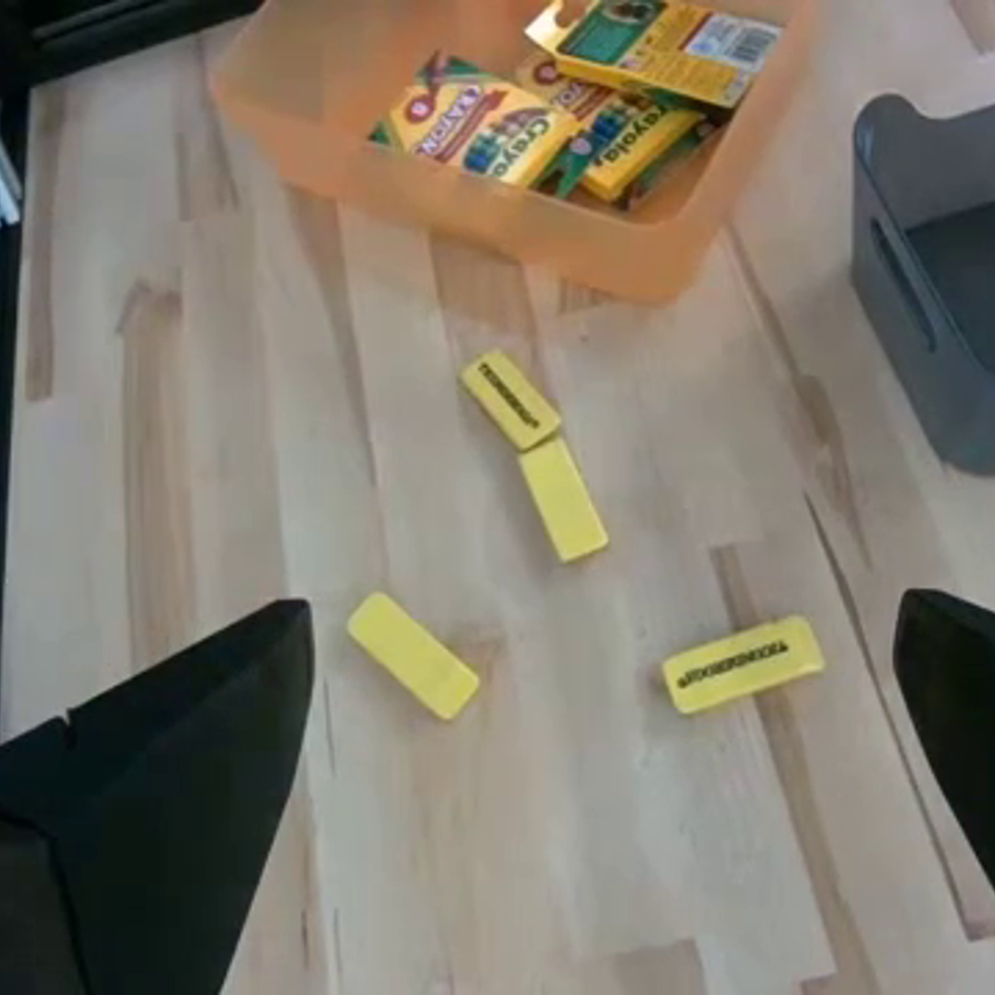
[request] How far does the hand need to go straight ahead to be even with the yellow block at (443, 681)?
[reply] ~20.9 centimetres
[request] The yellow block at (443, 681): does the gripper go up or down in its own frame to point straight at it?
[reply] Down
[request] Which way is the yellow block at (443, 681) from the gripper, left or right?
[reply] Left
